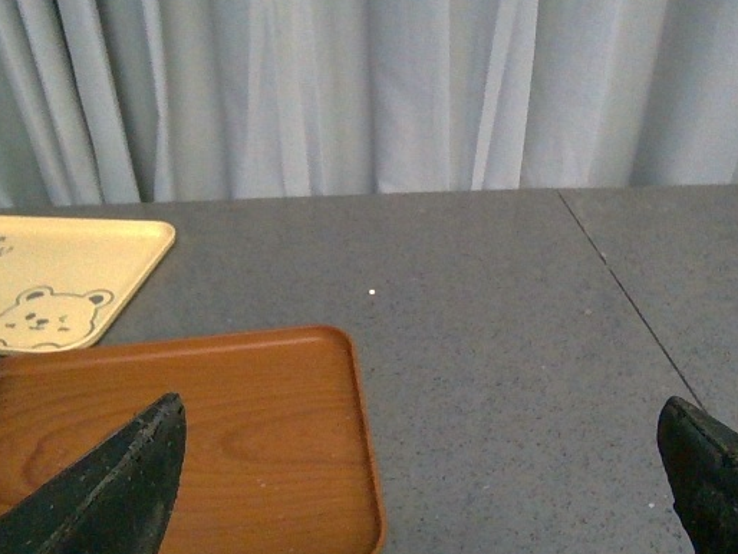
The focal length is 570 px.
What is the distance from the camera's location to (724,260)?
1.925 feet

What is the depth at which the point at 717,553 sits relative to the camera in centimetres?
8.3

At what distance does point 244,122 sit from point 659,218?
0.497 m

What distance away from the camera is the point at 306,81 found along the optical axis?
2.132 ft

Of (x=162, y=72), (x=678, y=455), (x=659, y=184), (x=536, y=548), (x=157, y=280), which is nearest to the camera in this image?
(x=678, y=455)

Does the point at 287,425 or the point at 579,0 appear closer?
the point at 287,425

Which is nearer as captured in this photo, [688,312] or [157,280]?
[688,312]

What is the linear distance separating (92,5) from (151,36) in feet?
0.208

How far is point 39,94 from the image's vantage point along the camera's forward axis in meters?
0.645

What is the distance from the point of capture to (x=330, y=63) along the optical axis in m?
0.654

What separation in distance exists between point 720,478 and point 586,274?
51.2 centimetres

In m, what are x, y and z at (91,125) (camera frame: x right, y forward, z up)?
(-0.323, 0.667, 0.176)

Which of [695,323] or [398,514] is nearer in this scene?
[398,514]

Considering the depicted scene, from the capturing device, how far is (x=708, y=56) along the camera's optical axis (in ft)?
2.116

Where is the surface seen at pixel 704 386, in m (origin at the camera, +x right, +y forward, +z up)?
(0.259, 0.434, -0.085)

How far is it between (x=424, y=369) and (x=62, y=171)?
52.4 centimetres

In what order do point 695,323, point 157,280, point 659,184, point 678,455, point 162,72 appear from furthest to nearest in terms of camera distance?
point 659,184
point 162,72
point 157,280
point 695,323
point 678,455

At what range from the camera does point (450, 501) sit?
0.355 m

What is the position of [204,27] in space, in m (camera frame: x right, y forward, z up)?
(-0.178, 0.621, 0.270)

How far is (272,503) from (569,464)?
19.6cm

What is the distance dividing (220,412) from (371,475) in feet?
0.410

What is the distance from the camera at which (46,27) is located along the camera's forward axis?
23.62 inches

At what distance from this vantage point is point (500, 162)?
0.702m
